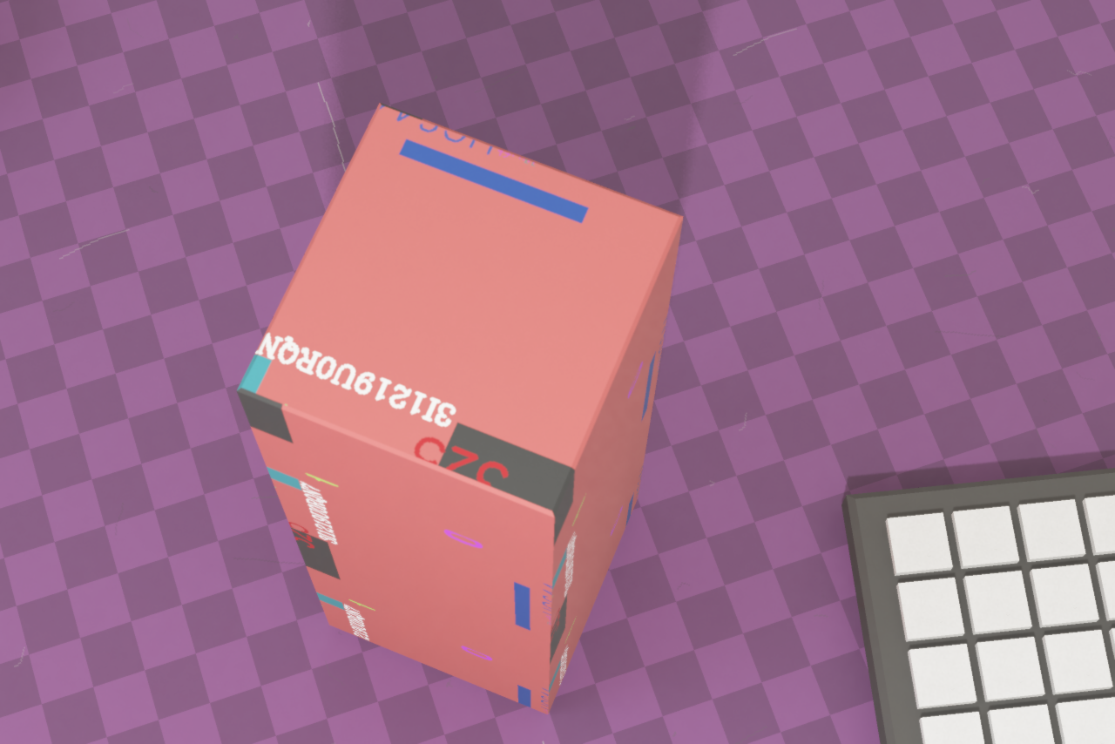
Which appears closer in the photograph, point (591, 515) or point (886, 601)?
point (591, 515)

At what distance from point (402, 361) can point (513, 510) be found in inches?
1.44

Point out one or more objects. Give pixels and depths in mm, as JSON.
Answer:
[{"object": "box", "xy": [464, 399], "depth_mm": 402}]

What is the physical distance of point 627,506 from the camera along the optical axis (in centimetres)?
57.3

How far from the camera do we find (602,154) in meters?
0.64

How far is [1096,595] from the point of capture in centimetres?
57.8

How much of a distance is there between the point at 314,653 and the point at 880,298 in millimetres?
200

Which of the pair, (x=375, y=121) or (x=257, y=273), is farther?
(x=257, y=273)

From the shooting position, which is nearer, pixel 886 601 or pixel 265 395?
pixel 265 395

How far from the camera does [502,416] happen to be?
0.40m

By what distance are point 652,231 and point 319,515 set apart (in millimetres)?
110

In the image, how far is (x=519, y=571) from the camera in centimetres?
44.3

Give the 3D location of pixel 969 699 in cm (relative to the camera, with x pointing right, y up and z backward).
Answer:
(11.3, -9.0, -56.4)

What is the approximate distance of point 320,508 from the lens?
0.46 m

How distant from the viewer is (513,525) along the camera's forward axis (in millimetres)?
412

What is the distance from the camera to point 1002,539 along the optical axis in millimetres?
580

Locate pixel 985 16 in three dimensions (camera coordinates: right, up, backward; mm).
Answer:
(137, 114, -659)

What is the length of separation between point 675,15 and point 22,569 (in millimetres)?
265
